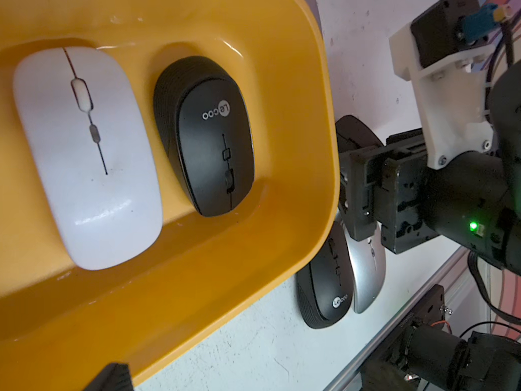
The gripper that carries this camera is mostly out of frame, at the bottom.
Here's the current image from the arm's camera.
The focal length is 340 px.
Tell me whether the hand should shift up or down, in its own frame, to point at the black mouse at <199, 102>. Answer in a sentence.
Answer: For pointing at the black mouse at <199, 102>, the required vertical shift in the gripper frame is up.
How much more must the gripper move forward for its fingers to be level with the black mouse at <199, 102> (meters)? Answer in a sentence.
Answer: The axial distance from the jaws to the black mouse at <199, 102> is 0.138 m.
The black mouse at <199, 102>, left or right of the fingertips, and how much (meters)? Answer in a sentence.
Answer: The arm's lateral step to align the jaws with the black mouse at <199, 102> is 0.027 m to the left.
